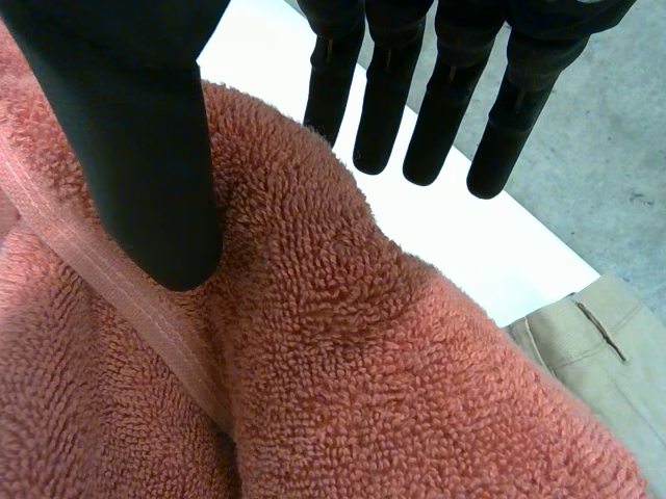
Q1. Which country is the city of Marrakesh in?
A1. Marrakesh is in Morocco.

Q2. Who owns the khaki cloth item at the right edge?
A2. I can't tell from the photo who owns it.

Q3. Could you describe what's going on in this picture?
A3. A black robotic hand reaches in from the top, with its thumb against a coral-coloured terry towel that fills much of the view. Behind the towel are a plain white surface, a bit of khaki fabric and a mottled grey area.

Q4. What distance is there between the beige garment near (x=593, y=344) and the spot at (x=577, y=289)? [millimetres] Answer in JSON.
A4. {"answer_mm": 261}

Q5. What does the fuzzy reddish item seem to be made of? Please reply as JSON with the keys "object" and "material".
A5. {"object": "fuzzy reddish item", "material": "looped terry cloth, probably cotton"}

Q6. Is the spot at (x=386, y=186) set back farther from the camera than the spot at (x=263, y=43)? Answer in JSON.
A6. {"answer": false}

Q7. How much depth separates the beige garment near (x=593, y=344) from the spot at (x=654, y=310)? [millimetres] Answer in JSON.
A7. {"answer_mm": 308}

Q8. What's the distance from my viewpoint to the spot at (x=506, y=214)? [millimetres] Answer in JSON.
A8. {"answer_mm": 532}

